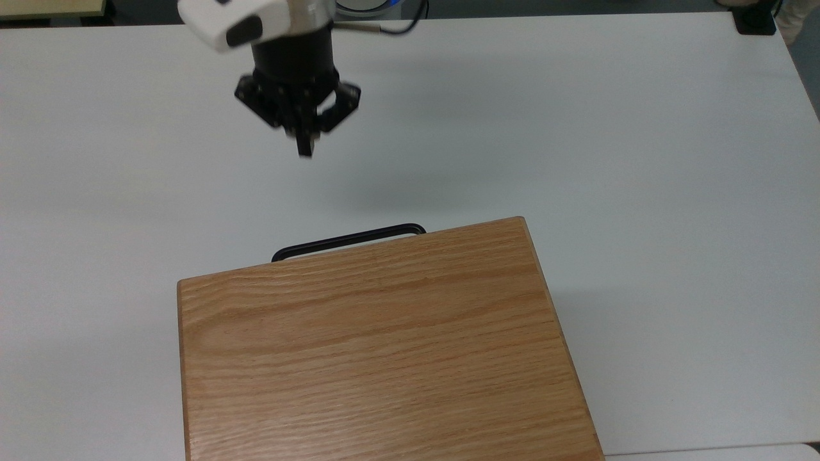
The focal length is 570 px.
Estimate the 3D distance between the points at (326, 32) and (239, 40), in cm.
8.7
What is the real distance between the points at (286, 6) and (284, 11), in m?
0.004
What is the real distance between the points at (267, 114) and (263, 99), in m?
0.015
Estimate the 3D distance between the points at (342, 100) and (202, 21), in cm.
16.7
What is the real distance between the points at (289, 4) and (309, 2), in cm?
1.7
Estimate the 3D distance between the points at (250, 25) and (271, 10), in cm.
2.0
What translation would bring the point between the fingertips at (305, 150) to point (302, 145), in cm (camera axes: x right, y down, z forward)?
-0.1, -0.3, -1.9
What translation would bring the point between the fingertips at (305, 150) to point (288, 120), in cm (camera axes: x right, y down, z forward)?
-0.9, -2.4, -5.2
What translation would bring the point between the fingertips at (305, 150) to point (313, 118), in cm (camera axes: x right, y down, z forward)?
1.9, -2.5, -5.9
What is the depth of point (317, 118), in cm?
60.9
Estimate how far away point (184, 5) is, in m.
0.457
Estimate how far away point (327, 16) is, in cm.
48.9
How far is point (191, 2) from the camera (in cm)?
45.6
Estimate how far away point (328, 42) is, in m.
0.526
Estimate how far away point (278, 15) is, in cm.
45.9
